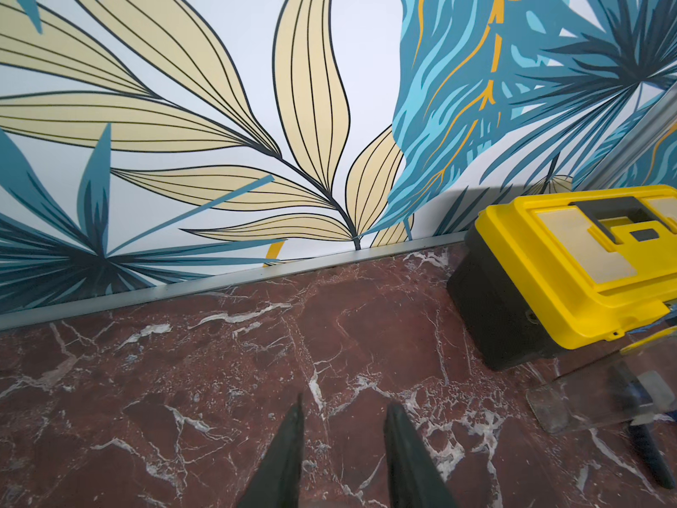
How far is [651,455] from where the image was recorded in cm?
35.3

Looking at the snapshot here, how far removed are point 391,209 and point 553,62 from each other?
27.6 cm

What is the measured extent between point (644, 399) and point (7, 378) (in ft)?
2.141

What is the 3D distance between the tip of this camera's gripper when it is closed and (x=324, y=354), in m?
0.292

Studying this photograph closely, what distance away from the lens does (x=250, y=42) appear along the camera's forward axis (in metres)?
0.246

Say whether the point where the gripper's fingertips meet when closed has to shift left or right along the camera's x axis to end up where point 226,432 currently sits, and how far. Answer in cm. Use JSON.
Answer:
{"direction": "left", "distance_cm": 12.4}

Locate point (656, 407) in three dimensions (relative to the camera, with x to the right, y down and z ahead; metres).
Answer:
(0.306, 0.138, 0.266)

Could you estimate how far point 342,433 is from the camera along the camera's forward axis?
327 millimetres

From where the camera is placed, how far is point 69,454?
28.2 cm

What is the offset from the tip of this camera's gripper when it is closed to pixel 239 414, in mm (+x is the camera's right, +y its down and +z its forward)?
(-113, 119, 228)

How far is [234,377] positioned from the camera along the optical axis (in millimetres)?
344

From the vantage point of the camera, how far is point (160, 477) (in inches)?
11.10

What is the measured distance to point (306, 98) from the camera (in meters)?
0.296

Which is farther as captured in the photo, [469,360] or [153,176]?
[469,360]

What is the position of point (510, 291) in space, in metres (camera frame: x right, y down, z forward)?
(0.202, 0.041, 0.329)

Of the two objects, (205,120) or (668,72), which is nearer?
(205,120)

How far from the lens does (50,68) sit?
0.217m

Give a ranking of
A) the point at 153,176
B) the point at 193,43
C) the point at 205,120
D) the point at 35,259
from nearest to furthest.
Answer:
1. the point at 193,43
2. the point at 205,120
3. the point at 153,176
4. the point at 35,259

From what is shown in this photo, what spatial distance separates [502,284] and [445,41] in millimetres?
265

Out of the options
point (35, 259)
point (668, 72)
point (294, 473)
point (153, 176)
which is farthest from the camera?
point (668, 72)

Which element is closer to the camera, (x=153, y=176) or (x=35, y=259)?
(x=153, y=176)

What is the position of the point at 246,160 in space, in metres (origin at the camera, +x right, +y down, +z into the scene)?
(-0.104, -0.099, 0.323)

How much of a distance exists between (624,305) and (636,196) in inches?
9.56

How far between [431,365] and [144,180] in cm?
40.5

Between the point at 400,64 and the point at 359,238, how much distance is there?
25.6cm

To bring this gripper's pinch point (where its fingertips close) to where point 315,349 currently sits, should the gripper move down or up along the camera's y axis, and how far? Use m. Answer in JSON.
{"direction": "down", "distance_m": 0.068}

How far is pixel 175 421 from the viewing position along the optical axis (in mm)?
310
